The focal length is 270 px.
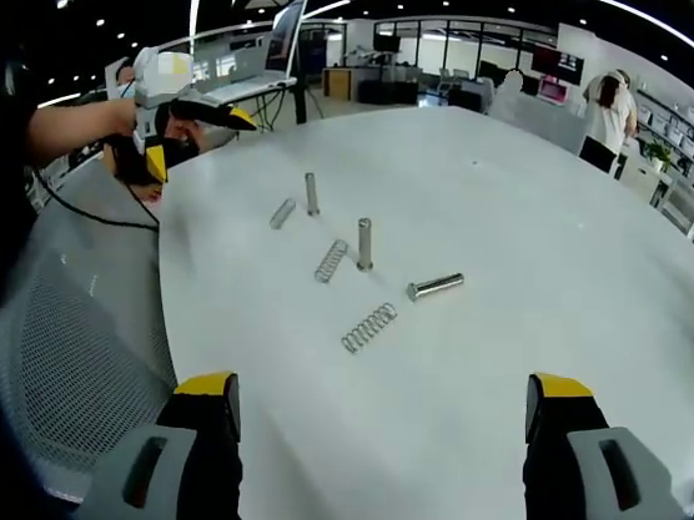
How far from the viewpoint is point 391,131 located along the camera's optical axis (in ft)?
2.098

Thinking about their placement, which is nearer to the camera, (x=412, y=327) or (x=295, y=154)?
(x=412, y=327)

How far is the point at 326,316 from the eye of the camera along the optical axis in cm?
23.0

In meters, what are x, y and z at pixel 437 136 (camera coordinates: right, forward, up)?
(0.233, 0.618, 0.331)

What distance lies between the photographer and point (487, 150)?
0.559 meters

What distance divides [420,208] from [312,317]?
0.215 metres

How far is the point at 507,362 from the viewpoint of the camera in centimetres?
18.1

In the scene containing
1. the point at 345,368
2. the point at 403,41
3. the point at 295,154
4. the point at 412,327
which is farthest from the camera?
the point at 403,41

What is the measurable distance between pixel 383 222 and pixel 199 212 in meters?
0.295

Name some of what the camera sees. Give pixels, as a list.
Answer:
- mesh chair (65, 344)

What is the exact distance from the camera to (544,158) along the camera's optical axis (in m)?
0.566

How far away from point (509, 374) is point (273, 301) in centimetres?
22.1

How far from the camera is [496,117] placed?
942 mm

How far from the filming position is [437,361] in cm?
19.1

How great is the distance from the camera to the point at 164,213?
15.44 inches

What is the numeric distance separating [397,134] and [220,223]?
500 mm

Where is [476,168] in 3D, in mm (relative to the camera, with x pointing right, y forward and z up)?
(256, 464, 186)

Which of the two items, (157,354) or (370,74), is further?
(370,74)
